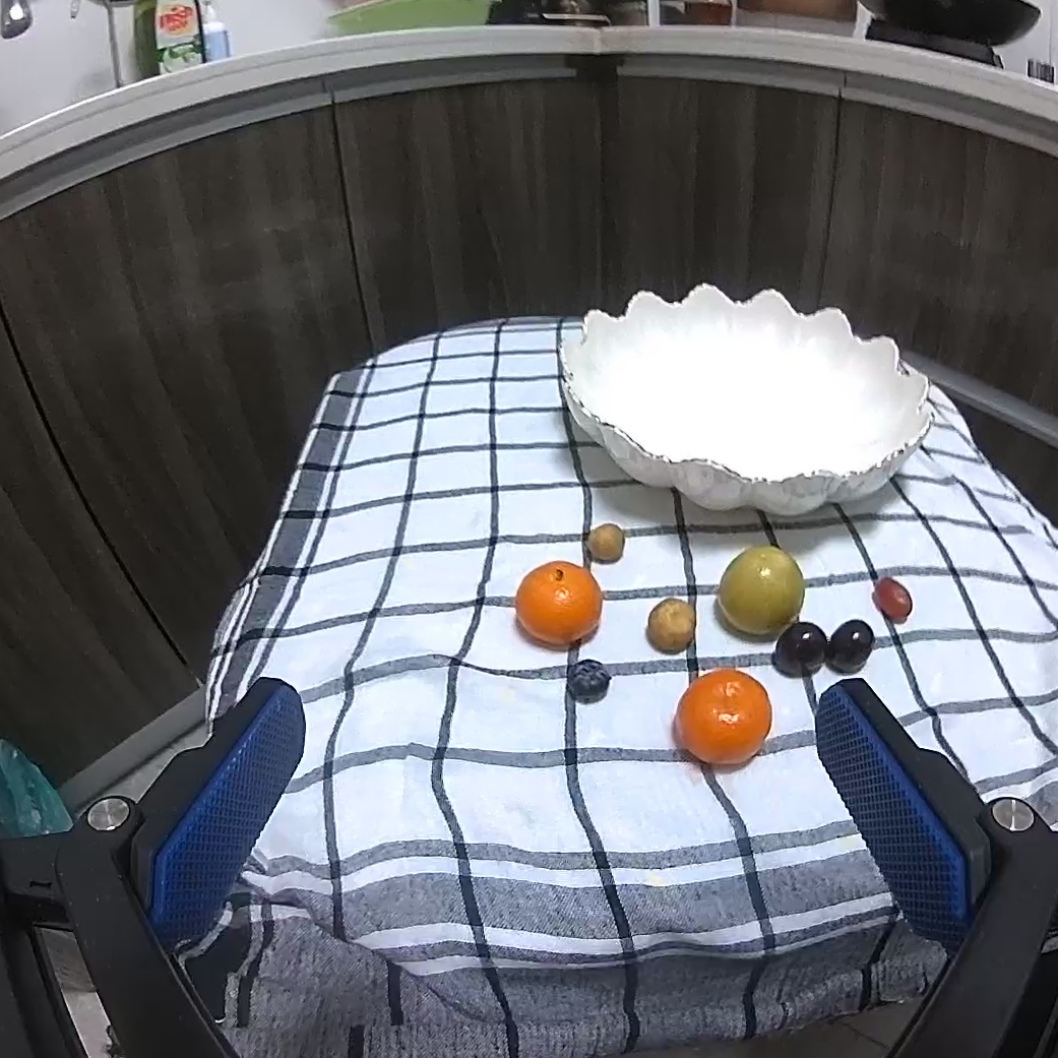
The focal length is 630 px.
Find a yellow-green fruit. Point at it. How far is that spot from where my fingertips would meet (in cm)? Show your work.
Where the fingertips would meet: at (557, 667), depth ≈ 13.1 cm
Yellow-green fruit: at (761, 586), depth ≈ 31.3 cm
Forward = object depth - fingertip depth = 31.3 - 13.1 = 18.2 cm
Right of the fingertips ≈ 10.6 cm
Down from the fingertips ≈ 0.8 cm
Distance = √(forward² + right² + down²) = √(18.2² + 10.6² + 0.8²) = 21.1 cm
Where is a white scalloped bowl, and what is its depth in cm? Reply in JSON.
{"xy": [717, 398], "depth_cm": 52.5}
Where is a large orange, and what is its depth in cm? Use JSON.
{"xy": [722, 720], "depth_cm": 25.7}
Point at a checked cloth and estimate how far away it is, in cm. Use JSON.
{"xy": [491, 871], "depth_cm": 23.3}
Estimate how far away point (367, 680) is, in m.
0.313
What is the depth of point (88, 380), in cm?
48.8
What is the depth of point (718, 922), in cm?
21.4
